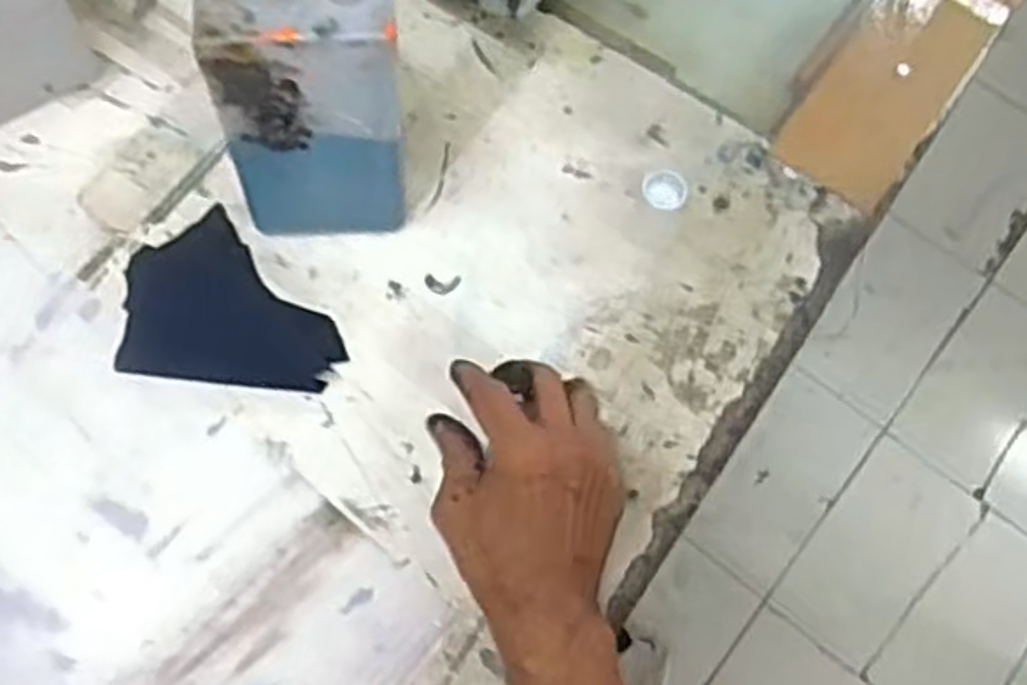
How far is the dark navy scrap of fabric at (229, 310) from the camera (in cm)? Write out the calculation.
Edges: (114, 356), (347, 356)
Actual size: about 14.1 cm
Size in the image = 347 - 114 = 233 px
Focal length: about 1030 px
Distance from the camera = focal length * actual size / size in the image = 1030 * 14.1 / 233 = 62.3 cm
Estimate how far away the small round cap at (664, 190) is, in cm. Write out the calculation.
Edges: (641, 190), (688, 190)
Actual size: about 3.0 cm
Size in the image = 688 - 641 = 47 px
Distance from the camera = focal length * actual size / size in the image = 1030 * 3.0 / 47 = 65.7 cm
